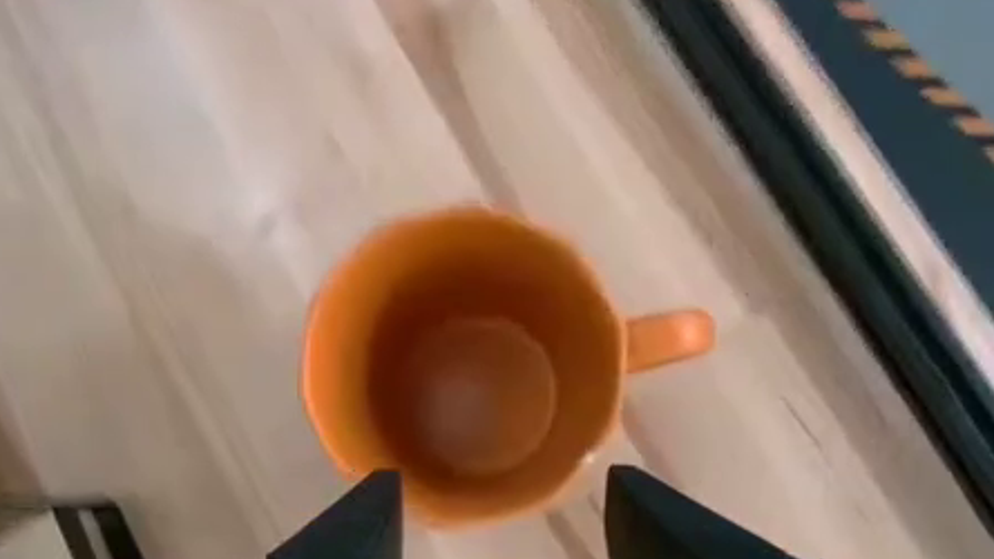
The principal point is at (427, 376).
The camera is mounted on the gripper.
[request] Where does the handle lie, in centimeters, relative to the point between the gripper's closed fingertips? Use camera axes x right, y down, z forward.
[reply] (5.4, -2.9, 9.3)
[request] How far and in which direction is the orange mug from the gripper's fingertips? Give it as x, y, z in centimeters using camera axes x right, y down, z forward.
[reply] (0.3, -2.7, 17.6)
